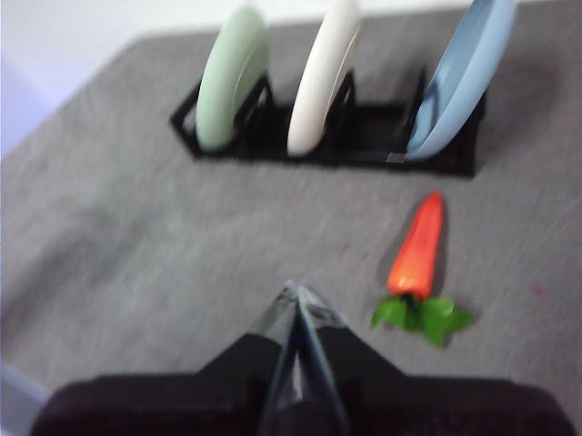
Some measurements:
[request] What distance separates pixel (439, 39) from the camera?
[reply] around 25.2 inches
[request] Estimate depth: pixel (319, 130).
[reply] around 18.8 inches
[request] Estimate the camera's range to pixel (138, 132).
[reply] around 28.9 inches
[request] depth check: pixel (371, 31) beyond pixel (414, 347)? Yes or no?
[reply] yes
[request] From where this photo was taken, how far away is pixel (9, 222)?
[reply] around 26.5 inches
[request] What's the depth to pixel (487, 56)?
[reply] around 13.4 inches
